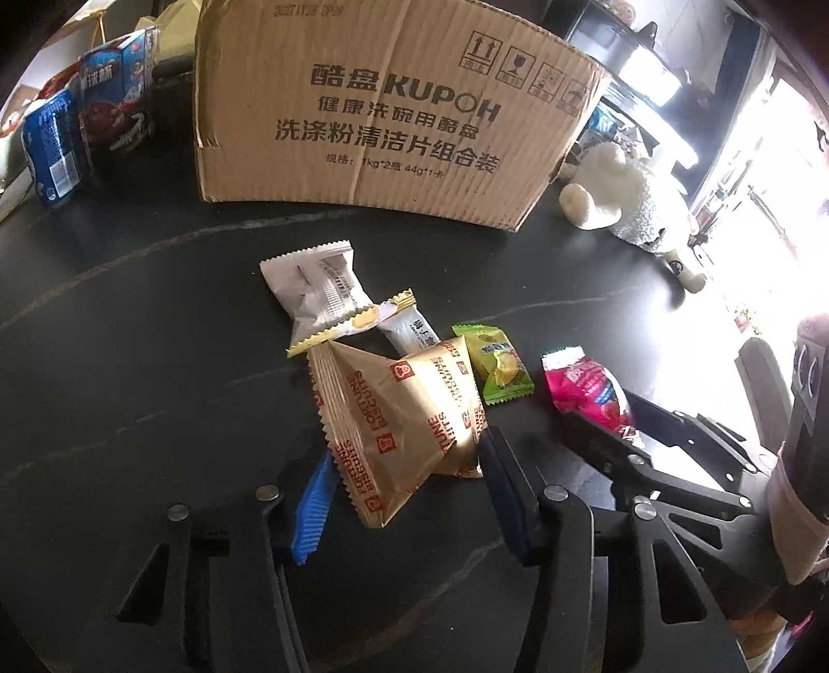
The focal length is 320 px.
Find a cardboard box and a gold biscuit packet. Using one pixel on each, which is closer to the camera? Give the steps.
Cardboard box: at (447, 108), depth ≈ 13.4 cm
Gold biscuit packet: at (401, 421), depth ≈ 9.7 cm
Comparison: 9.7 < 13.4
Closer: gold biscuit packet
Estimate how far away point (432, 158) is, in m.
0.164
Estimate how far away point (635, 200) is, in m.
0.269
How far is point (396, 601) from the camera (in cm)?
9.9
